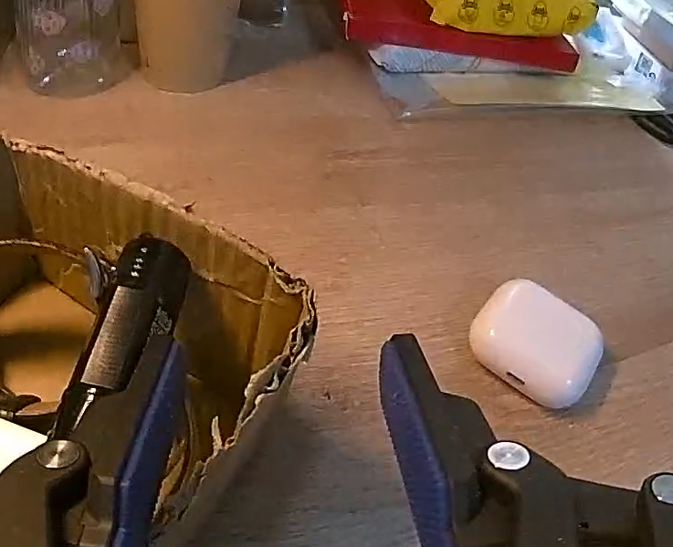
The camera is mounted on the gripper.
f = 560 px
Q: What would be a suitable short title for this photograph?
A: Gripper Above a Cluttered Tabletop
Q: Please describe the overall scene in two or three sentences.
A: A gripper with dark blue pads is positioned above a wood-grain surface. A rounded white case lies to the right, while an open cardboard container with a torn rim holds a black cylindrical object and other items on the left. Cups and assorted packages, including red and yellow ones, are visible in the background.
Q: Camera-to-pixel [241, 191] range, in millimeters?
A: 258
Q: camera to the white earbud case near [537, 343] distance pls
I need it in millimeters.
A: 199
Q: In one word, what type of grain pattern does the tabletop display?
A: Wood
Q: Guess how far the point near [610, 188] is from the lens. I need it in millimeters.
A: 316
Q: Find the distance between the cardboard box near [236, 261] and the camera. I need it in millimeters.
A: 141
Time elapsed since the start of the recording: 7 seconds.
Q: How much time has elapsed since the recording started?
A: 7 seconds
